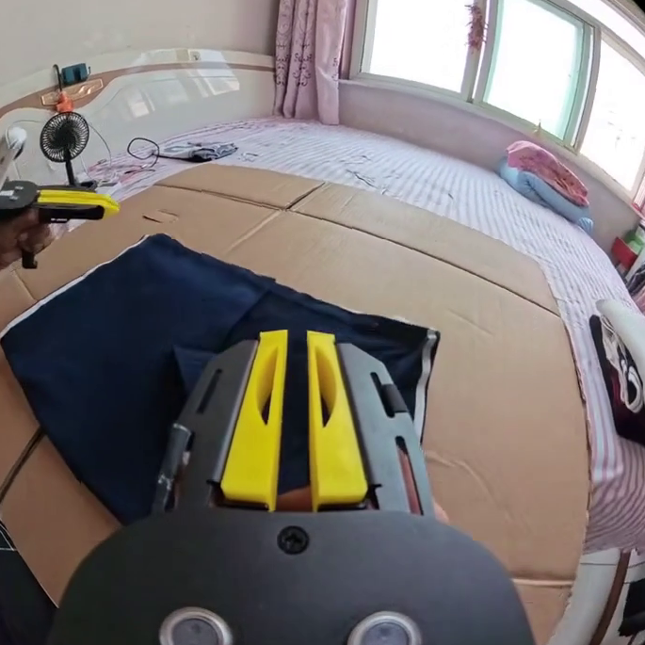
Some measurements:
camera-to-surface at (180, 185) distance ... 86.6 centimetres.
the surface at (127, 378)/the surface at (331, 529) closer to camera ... The surface at (331, 529).
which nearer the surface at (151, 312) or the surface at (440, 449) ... The surface at (440, 449).
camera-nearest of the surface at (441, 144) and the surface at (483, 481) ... The surface at (483, 481).
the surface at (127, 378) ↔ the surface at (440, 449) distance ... 46.0 centimetres.
